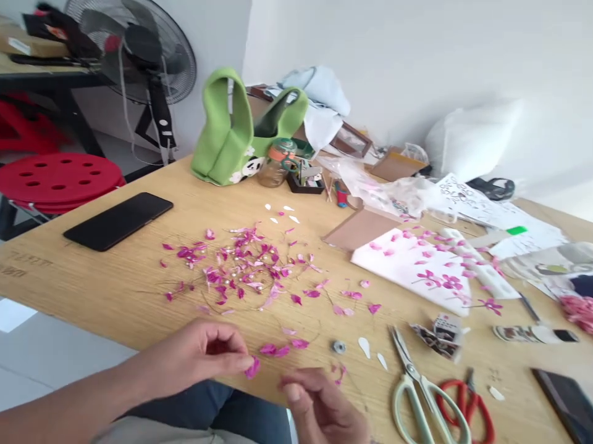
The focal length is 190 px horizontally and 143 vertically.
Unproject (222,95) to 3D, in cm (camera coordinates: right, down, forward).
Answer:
(-12.4, -27.9, 30.4)

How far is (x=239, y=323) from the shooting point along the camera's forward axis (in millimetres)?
284

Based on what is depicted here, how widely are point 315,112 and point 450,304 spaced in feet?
2.300

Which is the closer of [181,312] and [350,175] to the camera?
[181,312]

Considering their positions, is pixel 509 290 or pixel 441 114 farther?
pixel 441 114

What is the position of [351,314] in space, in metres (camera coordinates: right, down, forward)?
(0.094, 0.218, 0.360)

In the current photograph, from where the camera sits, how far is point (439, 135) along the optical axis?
2.986ft

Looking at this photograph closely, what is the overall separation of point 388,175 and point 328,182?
28.7 cm

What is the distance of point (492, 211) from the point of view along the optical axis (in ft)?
2.869

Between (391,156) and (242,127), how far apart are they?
619 mm

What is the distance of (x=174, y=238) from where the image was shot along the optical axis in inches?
13.36

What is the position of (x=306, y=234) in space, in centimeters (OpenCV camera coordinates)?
(2.1, 3.9, 46.3)

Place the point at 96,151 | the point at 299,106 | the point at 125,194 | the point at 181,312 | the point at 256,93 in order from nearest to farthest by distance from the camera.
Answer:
the point at 181,312 < the point at 125,194 < the point at 299,106 < the point at 256,93 < the point at 96,151

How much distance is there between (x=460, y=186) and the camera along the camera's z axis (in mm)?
889

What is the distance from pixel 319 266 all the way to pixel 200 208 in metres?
0.305

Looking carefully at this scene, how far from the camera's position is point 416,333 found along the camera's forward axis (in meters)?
0.383

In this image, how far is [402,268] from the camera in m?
0.456

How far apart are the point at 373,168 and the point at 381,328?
733mm

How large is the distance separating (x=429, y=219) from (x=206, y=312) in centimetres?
75.0

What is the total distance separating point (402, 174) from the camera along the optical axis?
0.790 m

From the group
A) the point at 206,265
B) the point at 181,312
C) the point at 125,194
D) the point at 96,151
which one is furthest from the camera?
the point at 96,151

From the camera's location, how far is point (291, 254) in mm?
407

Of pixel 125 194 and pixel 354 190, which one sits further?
pixel 354 190
